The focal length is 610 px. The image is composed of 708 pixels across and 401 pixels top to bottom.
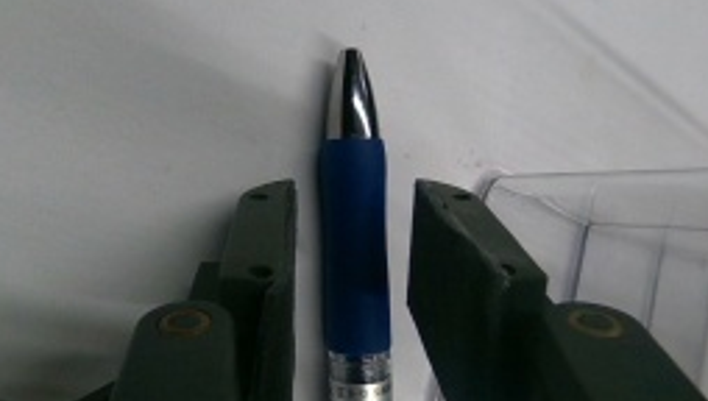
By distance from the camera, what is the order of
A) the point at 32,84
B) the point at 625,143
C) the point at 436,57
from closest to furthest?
the point at 32,84
the point at 436,57
the point at 625,143

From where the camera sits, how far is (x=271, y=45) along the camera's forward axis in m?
0.108

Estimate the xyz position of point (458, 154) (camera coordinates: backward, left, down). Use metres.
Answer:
(-0.137, -0.023, -0.010)

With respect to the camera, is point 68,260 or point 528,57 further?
point 528,57

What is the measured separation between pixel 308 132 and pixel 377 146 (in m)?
0.016

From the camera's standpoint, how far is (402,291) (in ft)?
0.401

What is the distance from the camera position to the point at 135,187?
93 millimetres

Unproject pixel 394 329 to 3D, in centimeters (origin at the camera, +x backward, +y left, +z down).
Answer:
(-12.4, -0.8, 2.7)

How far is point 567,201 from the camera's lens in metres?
0.149

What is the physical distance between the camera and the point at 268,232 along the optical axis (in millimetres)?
82

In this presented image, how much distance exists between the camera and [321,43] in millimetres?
114

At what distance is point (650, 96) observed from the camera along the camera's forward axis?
7.32 inches

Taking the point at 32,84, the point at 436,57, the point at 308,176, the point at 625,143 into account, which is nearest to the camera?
the point at 32,84

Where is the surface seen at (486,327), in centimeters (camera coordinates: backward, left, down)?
(-7.6, -1.6, 1.6)

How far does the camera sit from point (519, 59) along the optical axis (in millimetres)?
149

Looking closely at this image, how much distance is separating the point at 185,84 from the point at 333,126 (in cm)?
2.5

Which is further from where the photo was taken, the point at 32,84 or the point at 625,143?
the point at 625,143

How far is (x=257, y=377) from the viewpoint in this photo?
0.222ft

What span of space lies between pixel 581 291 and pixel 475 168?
4.9 cm

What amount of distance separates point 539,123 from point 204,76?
89mm

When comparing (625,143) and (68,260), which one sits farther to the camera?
(625,143)

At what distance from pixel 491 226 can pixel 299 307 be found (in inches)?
1.40
